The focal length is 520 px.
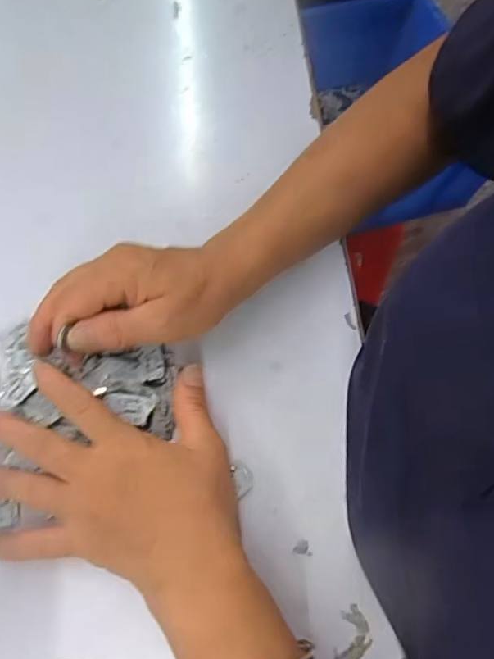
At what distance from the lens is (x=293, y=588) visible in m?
0.308

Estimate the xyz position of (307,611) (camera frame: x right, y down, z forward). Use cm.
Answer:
(3.1, 16.4, 30.4)

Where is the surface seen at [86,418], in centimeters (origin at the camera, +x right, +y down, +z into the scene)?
(-9.6, 5.2, 28.8)

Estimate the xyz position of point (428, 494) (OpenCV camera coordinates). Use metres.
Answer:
(0.084, 0.080, 0.261)

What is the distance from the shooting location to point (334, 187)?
0.347m

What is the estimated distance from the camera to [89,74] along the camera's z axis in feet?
1.507

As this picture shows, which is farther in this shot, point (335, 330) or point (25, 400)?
point (335, 330)

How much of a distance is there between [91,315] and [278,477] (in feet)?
0.511

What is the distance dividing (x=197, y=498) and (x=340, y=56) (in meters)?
0.785

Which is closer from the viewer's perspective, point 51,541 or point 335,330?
point 51,541

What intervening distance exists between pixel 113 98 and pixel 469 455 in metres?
0.401

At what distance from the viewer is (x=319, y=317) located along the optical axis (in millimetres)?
382

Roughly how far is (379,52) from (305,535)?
802mm

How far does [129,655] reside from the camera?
281 millimetres

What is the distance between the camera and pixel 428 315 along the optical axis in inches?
10.41

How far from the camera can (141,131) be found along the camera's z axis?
0.459 meters

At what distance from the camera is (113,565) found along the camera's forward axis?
0.899ft

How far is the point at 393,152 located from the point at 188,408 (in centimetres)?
20.8

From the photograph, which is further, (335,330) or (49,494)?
(335,330)

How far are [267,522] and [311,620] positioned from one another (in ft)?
0.190

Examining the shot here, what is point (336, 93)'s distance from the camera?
2.935 feet
